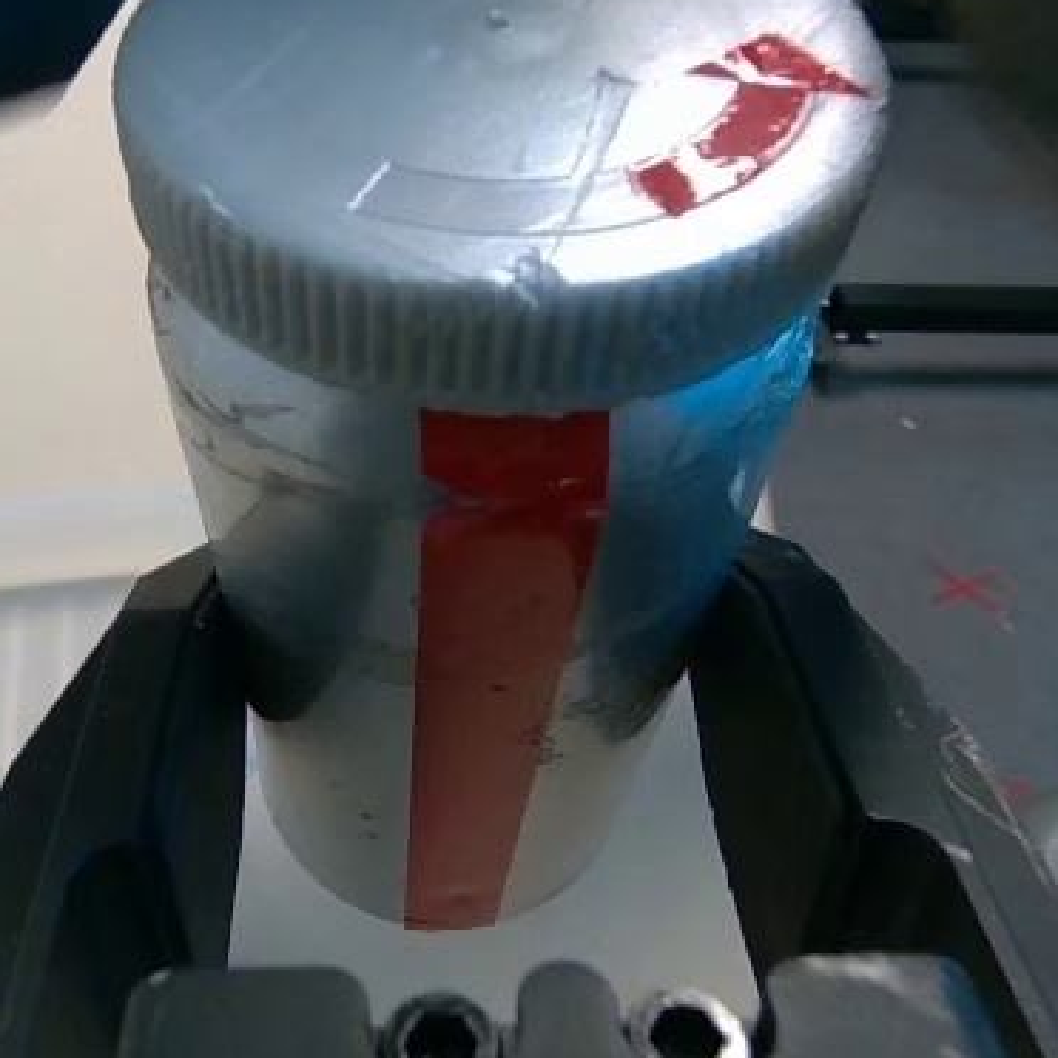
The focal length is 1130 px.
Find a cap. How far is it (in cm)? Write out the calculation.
Location: (490, 137)
Endpoints: (118, 118), (874, 158)
Span in the image = sqrt((874 - 118)^2 + (158 - 118)^2) = 757 px
Real span: about 4.7 cm
Distance from the camera = focal length * real span / span in the image = 1130 * 4.7 / 757 = 7.0 cm
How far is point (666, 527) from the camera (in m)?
0.082
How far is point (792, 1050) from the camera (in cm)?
5.9
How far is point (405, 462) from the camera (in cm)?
7.3
